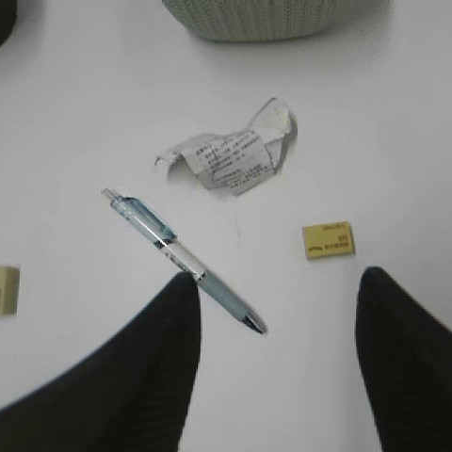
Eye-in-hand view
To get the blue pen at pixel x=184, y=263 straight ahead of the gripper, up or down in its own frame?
Shift down.
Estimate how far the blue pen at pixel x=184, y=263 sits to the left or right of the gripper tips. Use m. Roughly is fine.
It comes to 0.06 m to the left.
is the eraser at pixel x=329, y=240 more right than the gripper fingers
yes
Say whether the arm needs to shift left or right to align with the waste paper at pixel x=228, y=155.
I'd say left.
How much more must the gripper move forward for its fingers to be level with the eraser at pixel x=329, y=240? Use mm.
About 171 mm, forward only.
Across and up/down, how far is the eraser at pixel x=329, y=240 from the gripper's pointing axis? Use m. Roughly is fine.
Go 0.04 m to the right and 0.07 m down.
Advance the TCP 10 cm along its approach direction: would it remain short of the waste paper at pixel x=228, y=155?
yes
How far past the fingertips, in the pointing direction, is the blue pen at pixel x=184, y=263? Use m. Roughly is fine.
Close to 0.17 m.
